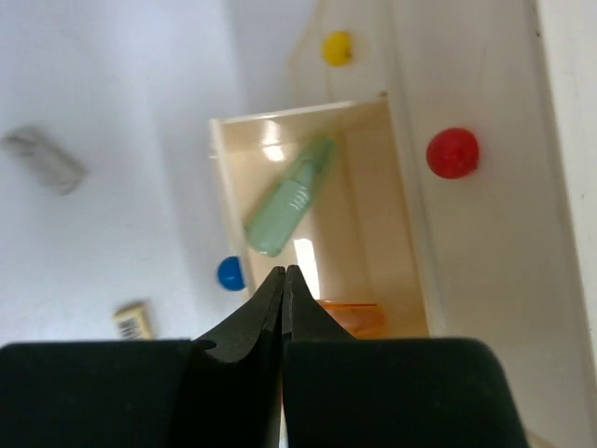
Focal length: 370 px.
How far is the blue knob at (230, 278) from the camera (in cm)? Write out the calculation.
Actual size ≈ 1.8 cm
Edge pixels: (226, 258), (233, 291)
Apparent size = √((233 - 226)² + (291 - 258)²) = 34 px
Distance = focal length × actual size / apparent size = 370 × 1.8 / 34 = 19.6 cm
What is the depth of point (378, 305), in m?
0.252
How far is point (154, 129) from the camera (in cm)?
29.6
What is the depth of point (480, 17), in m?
0.117
